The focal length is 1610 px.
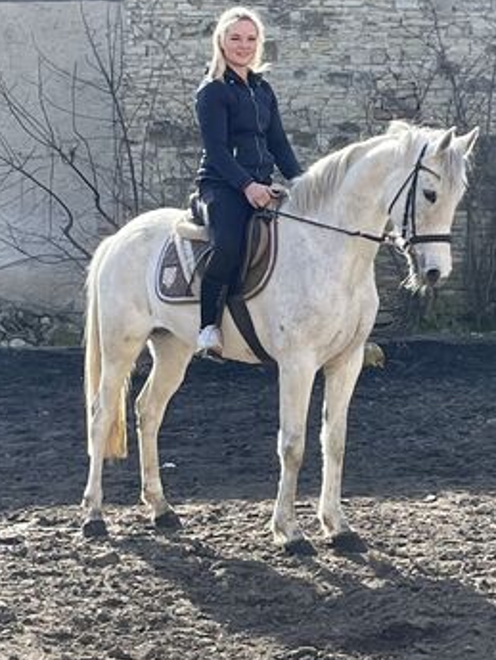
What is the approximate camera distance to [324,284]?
770 centimetres

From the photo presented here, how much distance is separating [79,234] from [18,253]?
63 cm

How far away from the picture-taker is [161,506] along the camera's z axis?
27.8 ft

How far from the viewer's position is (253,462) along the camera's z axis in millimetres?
10177

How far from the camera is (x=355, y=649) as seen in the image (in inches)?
248

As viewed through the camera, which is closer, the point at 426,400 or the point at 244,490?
the point at 244,490

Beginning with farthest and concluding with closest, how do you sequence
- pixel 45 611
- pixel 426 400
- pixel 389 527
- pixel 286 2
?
1. pixel 286 2
2. pixel 426 400
3. pixel 389 527
4. pixel 45 611

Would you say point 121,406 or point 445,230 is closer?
point 445,230

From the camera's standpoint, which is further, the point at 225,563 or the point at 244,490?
the point at 244,490

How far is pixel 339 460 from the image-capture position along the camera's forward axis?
8.02 metres

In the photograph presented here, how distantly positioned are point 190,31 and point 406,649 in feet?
34.4

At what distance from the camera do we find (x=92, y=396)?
8.75m

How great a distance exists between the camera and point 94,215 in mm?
15981

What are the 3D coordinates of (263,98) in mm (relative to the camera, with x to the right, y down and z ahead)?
(77, -1161, 8044)

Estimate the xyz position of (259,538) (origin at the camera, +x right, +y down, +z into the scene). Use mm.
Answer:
(58, 1058, 8145)

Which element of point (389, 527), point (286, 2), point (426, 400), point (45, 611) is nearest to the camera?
point (45, 611)

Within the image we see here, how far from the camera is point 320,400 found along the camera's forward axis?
475 inches

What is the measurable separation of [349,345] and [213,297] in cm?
71

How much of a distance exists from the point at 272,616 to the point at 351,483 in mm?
2757

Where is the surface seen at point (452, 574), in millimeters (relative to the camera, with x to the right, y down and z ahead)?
(944, 1129, 7379)

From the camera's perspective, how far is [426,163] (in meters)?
7.31

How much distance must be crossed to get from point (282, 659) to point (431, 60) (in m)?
10.7

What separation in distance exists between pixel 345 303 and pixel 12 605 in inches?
84.0
